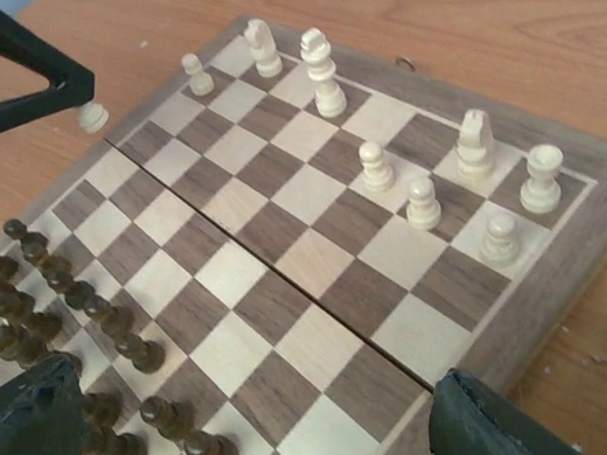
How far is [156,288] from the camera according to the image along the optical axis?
0.918 ft

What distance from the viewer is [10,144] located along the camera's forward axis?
0.429 metres

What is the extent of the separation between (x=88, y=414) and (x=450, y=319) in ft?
0.540

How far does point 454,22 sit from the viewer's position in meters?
0.365

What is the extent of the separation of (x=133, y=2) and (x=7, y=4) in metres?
0.221

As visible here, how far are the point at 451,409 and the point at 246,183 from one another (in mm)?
229

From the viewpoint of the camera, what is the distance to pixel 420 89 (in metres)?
0.308

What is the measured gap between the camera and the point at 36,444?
74 millimetres

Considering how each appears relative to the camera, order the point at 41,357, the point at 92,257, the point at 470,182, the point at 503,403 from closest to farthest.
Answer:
1. the point at 503,403
2. the point at 41,357
3. the point at 470,182
4. the point at 92,257

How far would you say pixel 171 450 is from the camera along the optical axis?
233mm

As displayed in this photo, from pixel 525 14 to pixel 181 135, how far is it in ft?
0.775

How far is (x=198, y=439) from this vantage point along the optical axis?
21.1 cm

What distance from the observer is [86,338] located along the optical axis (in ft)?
0.900

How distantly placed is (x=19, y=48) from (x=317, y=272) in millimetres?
170

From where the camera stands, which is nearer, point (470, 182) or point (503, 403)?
point (503, 403)

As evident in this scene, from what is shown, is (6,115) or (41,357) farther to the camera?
(41,357)

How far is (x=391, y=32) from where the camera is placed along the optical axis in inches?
14.82

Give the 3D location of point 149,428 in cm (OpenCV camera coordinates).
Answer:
(-7.0, 9.1, 24.1)

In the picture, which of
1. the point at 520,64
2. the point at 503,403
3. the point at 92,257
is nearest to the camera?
the point at 503,403

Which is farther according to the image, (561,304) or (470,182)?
(470,182)

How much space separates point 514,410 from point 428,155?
21.6 centimetres

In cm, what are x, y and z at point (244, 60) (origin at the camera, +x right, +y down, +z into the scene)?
(-4.1, -11.6, 36.4)

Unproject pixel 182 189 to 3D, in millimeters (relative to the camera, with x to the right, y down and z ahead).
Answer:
(-72, -23, 313)
